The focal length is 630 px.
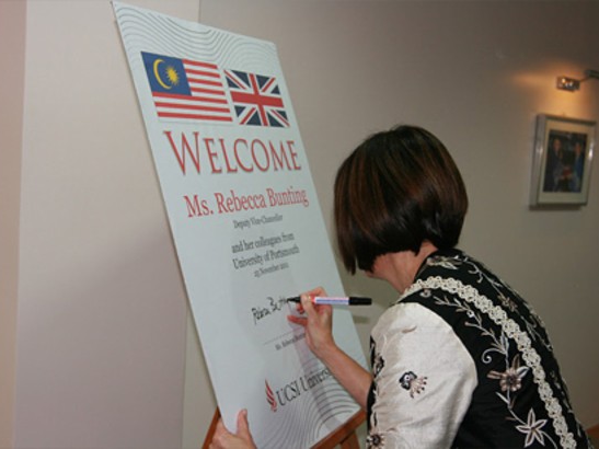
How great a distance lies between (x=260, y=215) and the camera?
4.92 ft

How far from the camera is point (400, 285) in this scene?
1.40 m

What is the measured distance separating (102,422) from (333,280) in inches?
27.6

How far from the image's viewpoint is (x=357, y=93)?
2.41 m

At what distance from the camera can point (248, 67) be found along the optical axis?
1.56 meters

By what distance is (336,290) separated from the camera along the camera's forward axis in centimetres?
174

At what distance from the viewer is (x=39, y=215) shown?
141cm

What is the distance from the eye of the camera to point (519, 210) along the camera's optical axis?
130 inches

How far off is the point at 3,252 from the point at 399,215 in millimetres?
891

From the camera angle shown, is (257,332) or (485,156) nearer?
(257,332)

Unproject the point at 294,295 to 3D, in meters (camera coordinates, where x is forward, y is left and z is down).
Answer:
(1.54, 0.01, 0.17)

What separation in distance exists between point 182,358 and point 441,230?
833 millimetres

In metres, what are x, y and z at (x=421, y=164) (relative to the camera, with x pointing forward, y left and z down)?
(1.30, -0.25, -0.12)

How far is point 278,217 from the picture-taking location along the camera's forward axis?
5.13 feet

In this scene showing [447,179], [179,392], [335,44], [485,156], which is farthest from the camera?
[485,156]

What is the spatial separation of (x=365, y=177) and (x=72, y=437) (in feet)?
3.09

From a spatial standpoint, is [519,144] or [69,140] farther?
[519,144]

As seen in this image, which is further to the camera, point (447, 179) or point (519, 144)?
point (519, 144)

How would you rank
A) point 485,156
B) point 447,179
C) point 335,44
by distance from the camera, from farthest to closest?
point 485,156
point 335,44
point 447,179

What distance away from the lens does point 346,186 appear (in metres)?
1.37

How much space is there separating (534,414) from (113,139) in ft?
3.67

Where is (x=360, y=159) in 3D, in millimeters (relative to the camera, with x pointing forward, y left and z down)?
(1355, -133, -141)

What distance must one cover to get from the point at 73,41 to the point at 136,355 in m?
0.79
